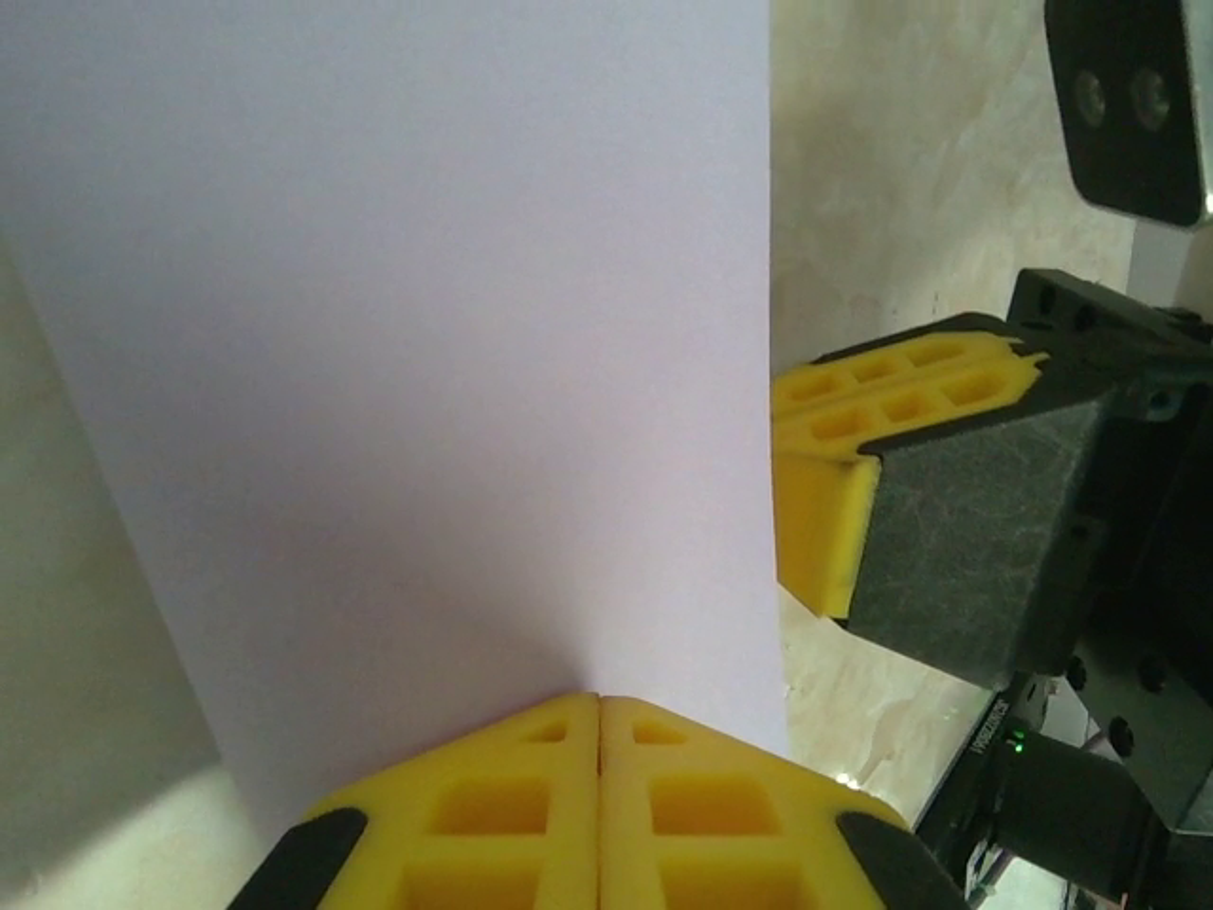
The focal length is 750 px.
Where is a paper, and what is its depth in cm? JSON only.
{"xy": [398, 279], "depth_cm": 9.0}
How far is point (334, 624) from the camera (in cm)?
9.4
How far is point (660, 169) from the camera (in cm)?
11.0
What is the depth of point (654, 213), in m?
0.11
